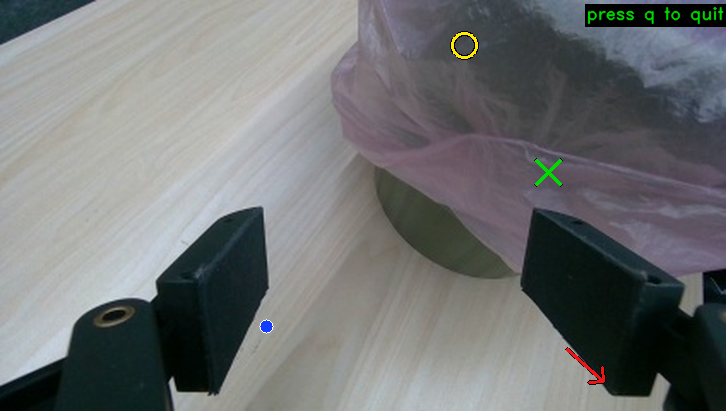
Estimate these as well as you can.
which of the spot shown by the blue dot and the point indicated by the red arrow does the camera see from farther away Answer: the spot shown by the blue dot
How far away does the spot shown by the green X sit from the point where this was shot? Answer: approx. 129 mm
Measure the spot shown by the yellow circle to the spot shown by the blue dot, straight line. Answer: approx. 191 mm
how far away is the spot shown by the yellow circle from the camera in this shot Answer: approx. 124 mm
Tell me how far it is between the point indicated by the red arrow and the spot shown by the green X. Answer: approx. 75 mm
